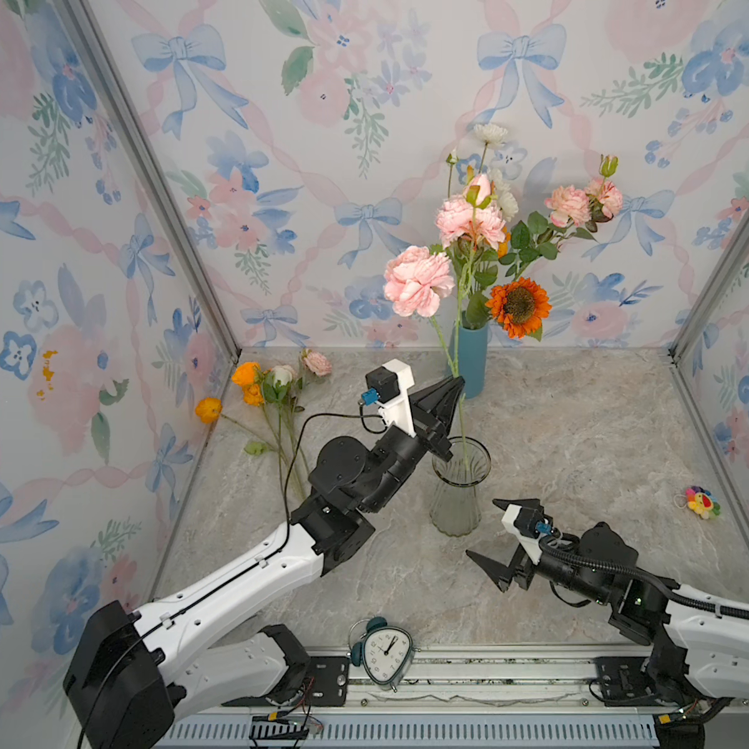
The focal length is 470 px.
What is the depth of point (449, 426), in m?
0.62
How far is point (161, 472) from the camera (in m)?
0.95
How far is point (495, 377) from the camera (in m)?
1.18
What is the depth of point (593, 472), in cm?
101.2
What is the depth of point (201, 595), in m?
0.45
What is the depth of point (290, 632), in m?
0.69
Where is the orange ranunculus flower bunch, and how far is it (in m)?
(246, 375), 1.116 m
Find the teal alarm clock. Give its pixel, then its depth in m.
(384, 650), 0.753 m
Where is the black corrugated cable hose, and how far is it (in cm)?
(653, 580), 62.5 cm
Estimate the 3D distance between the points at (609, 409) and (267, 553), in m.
0.88
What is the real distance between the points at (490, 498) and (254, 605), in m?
0.58
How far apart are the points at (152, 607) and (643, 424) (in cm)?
101.4
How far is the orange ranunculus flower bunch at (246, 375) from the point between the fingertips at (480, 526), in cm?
69.1
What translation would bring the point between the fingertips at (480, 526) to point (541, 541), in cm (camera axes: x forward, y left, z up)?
-6.4, -8.1, -0.4
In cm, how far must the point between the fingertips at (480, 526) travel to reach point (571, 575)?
15.4
